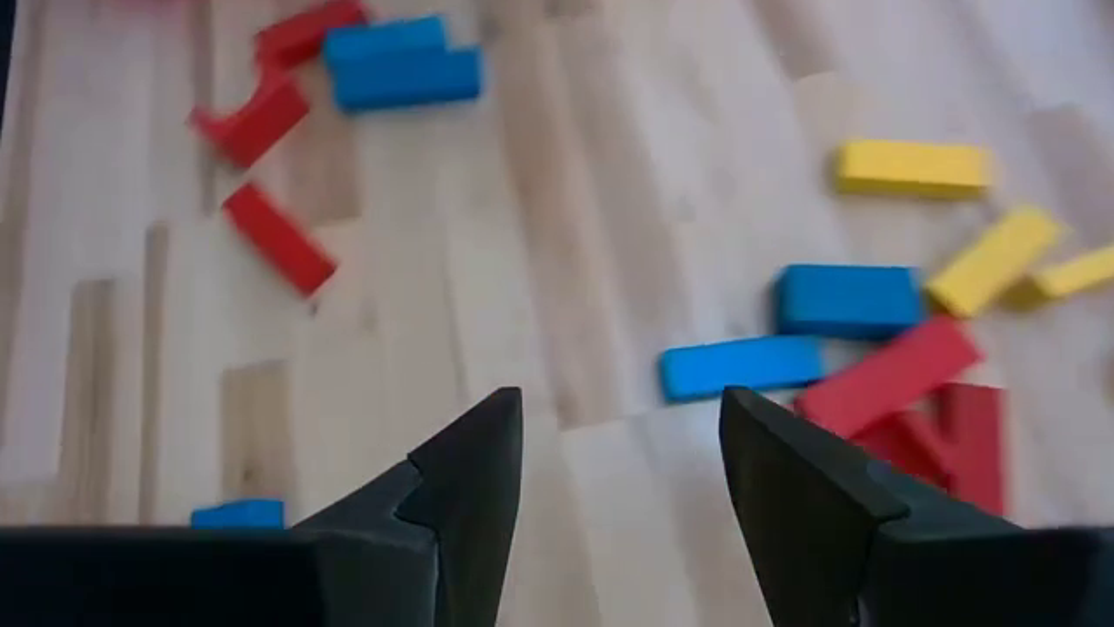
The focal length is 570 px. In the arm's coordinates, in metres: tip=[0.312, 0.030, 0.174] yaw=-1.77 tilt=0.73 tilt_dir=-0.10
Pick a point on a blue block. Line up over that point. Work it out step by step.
Blue block: at (771, 363)
Spot straight below the gripper: (619, 484)
Gap right in the picture ≈ 0.076 m
Gap up in the picture ≈ 0.054 m
Picture right, in the arm's axes = (cos(yaw), sin(yaw)) = (cos(-1.77), sin(-1.77)) = (-0.198, -0.980)
Picture up, in the arm's axes = (-sin(yaw), cos(yaw)) = (0.980, -0.198)
Move = gap right · picture right + gap up · picture up = 0.076 · (-0.198, -0.980) + 0.054 · (0.980, -0.198) = (0.038, -0.085) m
New position = tip + move = (0.312, 0.030) + (0.038, -0.085) = (0.350, -0.055) m
Distance to move = √(0.038² + (-0.085)²) = 0.093 m
Lined up before moving (within 0.02 m)? 0.093 ≥ 0.02, so no
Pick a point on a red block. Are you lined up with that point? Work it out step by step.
Red block: at (291, 251)
Spot straight below the gripper: (619, 484)
Gap right in the picture ≈ -0.176 m
Gap up in the picture ≈ 0.122 m
Picture right, in the arm's axes = (cos(yaw), sin(yaw)) = (cos(-1.77), sin(-1.77)) = (-0.198, -0.980)
Picture up, in the arm's axes = (-sin(yaw), cos(yaw)) = (0.980, -0.198)
Move = gap right · picture right + gap up · picture up = -0.176 · (-0.198, -0.980) + 0.122 · (0.980, -0.198) = (0.154, 0.148) m
New position = tip + move = (0.312, 0.030) + (0.154, 0.148) = (0.466, 0.178) m
Distance to move = √(0.154² + 0.148²) = 0.214 m
Lined up (within 0.02 m)? 0.214 ≥ 0.02, so no
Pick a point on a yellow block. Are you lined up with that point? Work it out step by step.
Yellow block: at (933, 171)
Spot straight below the gripper: (619, 484)
Gap right in the picture ≈ 0.174 m
Gap up in the picture ≈ 0.159 m
Picture right, in the arm's axes = (cos(yaw), sin(yaw)) = (cos(-1.77), sin(-1.77)) = (-0.198, -0.980)
Picture up, in the arm's axes = (-sin(yaw), cos(yaw)) = (0.980, -0.198)
Move = gap right · picture right + gap up · picture up = 0.174 · (-0.198, -0.980) + 0.159 · (0.980, -0.198) = (0.121, -0.202) m
New position = tip + move = (0.312, 0.030) + (0.121, -0.202) = (0.433, -0.172) m
Distance to move = √(0.121² + (-0.202)²) = 0.235 m
Lined up (within 0.02 m)? 0.235 ≥ 0.02, so no
